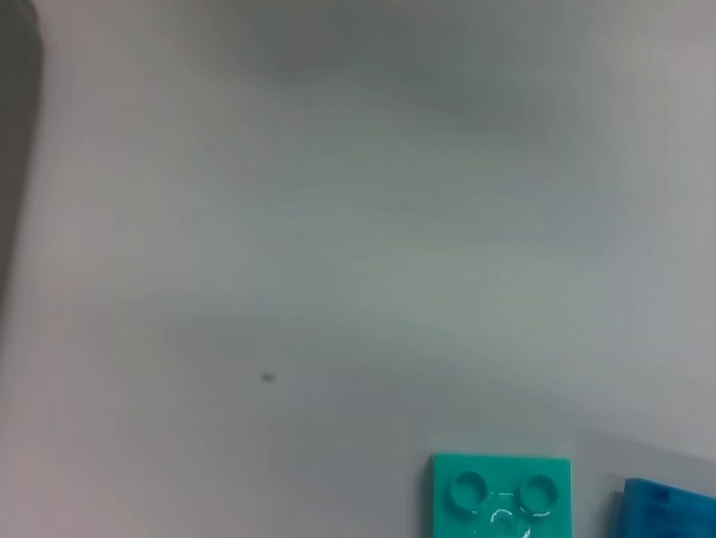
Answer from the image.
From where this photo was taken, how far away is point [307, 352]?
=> approx. 203 millimetres
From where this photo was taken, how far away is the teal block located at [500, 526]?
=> approx. 182 millimetres
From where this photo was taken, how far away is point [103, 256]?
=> approx. 210 millimetres
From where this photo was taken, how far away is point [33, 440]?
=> approx. 199 millimetres
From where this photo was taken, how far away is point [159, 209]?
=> approx. 214 millimetres
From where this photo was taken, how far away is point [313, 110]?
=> approx. 220 millimetres
